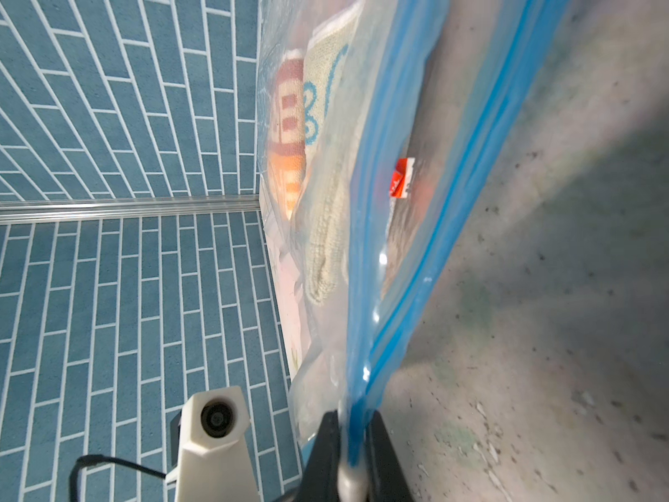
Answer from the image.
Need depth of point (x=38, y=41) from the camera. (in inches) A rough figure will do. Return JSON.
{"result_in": 17}
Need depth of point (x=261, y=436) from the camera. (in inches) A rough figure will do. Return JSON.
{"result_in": 23}
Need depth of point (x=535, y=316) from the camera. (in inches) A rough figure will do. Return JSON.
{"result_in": 4}
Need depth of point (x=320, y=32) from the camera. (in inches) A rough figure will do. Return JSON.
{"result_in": 8}
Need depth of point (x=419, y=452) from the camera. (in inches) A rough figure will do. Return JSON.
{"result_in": 7}
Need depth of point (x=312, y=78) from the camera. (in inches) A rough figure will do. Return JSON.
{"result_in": 9}
